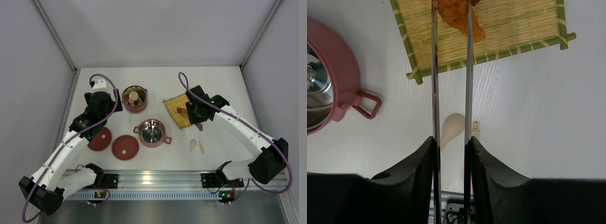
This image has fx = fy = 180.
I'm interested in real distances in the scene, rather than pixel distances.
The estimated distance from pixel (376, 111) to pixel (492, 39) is 7.9 inches.
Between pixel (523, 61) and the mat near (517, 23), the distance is 2.1 inches.
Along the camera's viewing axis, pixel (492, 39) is 9.8 inches out.
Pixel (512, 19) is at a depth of 9.5 inches.
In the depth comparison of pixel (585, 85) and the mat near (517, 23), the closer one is the mat near (517, 23).
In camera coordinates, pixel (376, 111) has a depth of 11.0 inches.
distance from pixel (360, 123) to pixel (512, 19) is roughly 10.9 inches
